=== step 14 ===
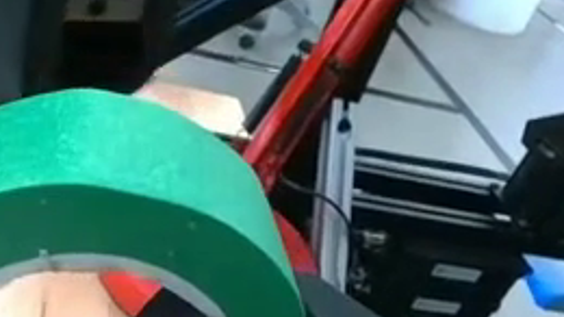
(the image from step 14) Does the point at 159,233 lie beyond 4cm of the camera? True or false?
true
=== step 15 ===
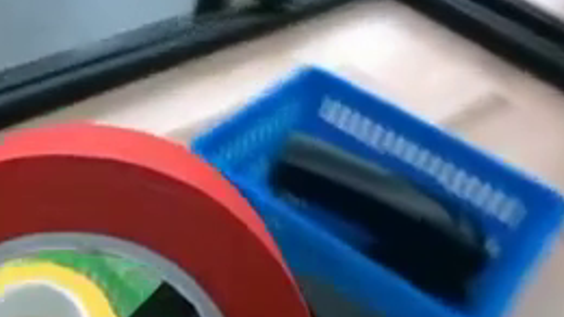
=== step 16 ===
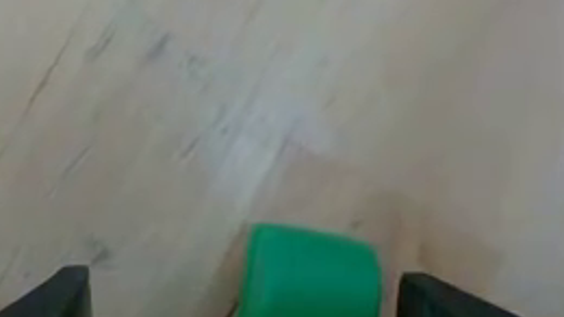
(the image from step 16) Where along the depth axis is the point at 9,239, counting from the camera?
11.6cm
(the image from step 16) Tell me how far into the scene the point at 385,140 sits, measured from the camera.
13.1cm
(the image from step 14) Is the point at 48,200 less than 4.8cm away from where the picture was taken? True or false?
false
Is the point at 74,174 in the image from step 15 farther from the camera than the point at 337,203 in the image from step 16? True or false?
false
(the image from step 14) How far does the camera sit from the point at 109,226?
8.1cm
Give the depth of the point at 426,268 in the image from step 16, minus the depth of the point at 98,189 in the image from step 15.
4.7cm
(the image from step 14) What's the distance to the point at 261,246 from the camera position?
8.6cm
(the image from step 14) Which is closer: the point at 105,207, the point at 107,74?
the point at 105,207
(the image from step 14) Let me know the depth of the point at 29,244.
8.0cm
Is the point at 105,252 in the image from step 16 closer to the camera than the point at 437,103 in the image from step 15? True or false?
true
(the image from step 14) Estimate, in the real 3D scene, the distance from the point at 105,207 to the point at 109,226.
0.3cm
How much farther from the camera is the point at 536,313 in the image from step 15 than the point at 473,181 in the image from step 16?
24.6cm
